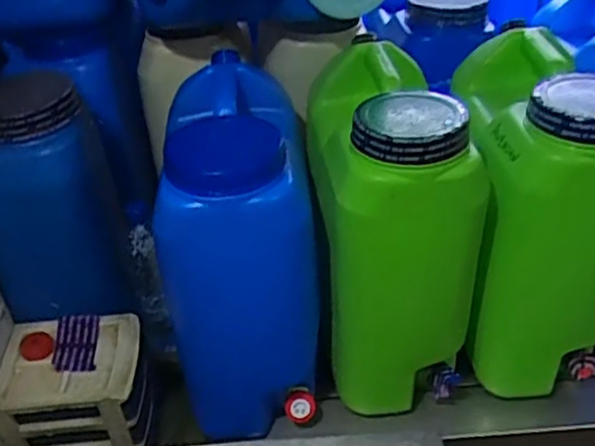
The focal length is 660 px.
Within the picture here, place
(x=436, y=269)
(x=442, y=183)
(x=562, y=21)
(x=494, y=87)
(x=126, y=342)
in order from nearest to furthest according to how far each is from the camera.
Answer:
(x=442, y=183) < (x=436, y=269) < (x=126, y=342) < (x=494, y=87) < (x=562, y=21)

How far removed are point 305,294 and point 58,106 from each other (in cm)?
37.2

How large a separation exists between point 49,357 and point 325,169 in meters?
0.427

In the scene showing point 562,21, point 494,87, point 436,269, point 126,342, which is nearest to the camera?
point 436,269

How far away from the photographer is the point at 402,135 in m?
0.687

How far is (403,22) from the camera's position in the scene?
1136 millimetres

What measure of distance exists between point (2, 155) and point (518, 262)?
633 mm

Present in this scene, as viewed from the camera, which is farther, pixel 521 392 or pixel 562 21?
pixel 562 21

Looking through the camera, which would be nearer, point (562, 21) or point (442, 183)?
point (442, 183)

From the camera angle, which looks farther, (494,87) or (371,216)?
(494,87)

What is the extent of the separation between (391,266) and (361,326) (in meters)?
0.109

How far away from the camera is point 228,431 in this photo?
921 mm

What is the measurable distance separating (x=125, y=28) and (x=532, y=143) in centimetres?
63.7

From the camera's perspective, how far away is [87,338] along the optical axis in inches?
33.86

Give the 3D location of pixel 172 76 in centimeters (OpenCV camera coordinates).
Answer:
(-19.4, -22.8, 102.6)

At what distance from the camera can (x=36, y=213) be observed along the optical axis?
0.840m

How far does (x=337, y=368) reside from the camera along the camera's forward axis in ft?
2.931

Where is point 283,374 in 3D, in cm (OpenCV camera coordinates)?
(-1.9, 20.4, 88.8)

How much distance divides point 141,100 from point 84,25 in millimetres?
148

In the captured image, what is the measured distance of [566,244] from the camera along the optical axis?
0.789 meters

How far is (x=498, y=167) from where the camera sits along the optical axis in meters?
0.767

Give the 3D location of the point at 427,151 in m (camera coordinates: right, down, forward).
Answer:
(0.134, -0.074, 0.684)

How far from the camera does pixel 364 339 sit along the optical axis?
0.844 metres
